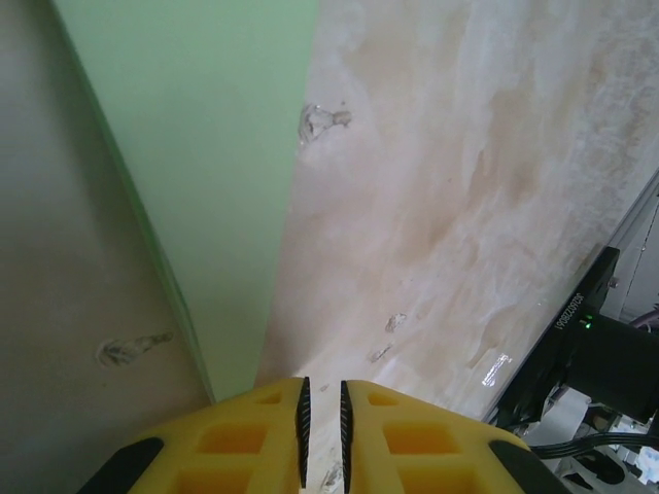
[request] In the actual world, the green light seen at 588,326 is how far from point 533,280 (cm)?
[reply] About 12.1 cm apart.
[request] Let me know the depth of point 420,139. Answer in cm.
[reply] Approximately 10.4 cm.
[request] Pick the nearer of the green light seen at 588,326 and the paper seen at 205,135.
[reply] The paper, it seems.
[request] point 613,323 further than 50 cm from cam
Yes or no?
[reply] No.
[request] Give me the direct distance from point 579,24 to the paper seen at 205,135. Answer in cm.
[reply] About 16.0 cm, straight-line.
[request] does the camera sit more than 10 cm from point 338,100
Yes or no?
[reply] No.
